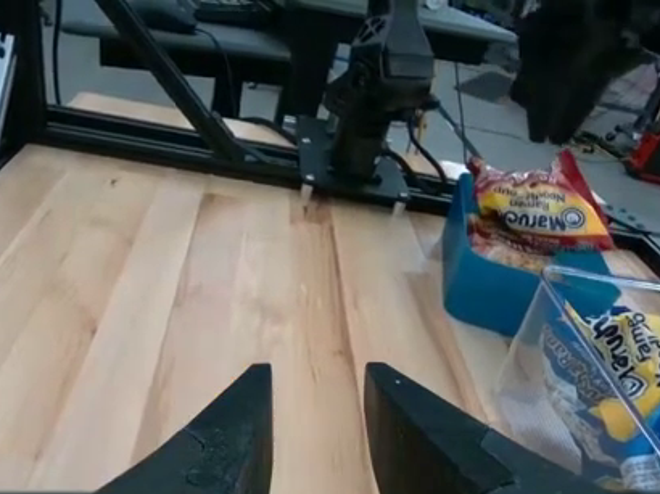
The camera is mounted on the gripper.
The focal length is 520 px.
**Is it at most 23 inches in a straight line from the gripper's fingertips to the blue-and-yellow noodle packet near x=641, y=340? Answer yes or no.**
Yes

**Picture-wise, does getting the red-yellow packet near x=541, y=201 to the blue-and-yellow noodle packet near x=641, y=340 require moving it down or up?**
Down

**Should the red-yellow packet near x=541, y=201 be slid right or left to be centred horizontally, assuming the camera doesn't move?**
Left

